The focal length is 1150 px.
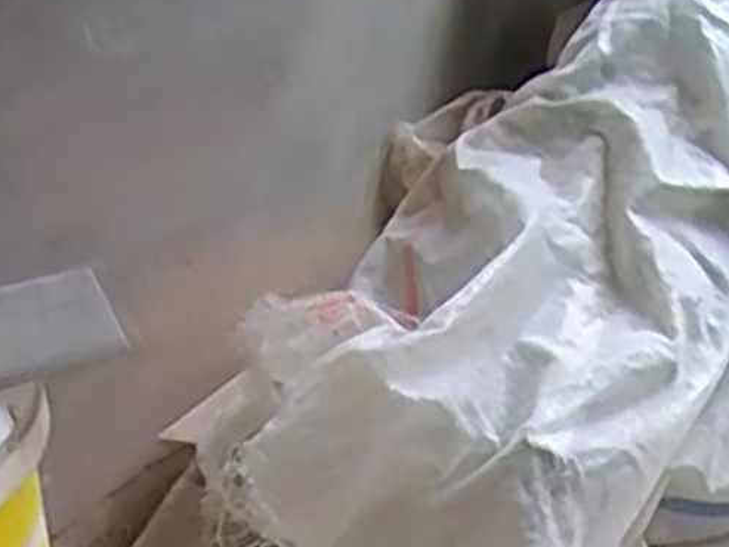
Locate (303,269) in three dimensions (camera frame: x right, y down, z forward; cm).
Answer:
(-6.3, -0.4, 119.5)

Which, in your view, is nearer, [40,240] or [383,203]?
[40,240]

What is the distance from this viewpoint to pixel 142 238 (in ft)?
3.352

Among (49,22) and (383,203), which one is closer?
(49,22)

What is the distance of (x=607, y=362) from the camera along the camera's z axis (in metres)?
0.807

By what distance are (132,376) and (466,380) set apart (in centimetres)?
38.6

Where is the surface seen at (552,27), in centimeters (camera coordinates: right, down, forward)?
(20.7, -27.2, 127.4)

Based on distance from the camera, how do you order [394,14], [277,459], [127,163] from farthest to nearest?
[394,14] → [127,163] → [277,459]

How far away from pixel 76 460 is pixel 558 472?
0.472 m

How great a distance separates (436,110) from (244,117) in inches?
10.28

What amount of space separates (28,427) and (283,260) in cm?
57.7

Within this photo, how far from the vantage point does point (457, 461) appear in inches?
30.85

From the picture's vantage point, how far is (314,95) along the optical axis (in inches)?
45.84

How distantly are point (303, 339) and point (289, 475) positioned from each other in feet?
0.590

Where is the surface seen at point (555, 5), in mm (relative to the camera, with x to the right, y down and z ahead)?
(211, -297, 1278)

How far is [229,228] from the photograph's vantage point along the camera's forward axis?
1.108 meters

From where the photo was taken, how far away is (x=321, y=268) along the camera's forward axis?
1.210 meters

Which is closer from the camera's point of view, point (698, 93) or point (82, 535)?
point (698, 93)

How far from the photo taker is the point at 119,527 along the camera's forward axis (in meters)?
1.057

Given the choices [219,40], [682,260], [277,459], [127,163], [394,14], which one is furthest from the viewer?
[394,14]

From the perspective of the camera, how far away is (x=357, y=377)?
74.7cm

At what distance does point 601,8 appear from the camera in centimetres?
104.6

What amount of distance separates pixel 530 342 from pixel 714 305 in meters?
0.140
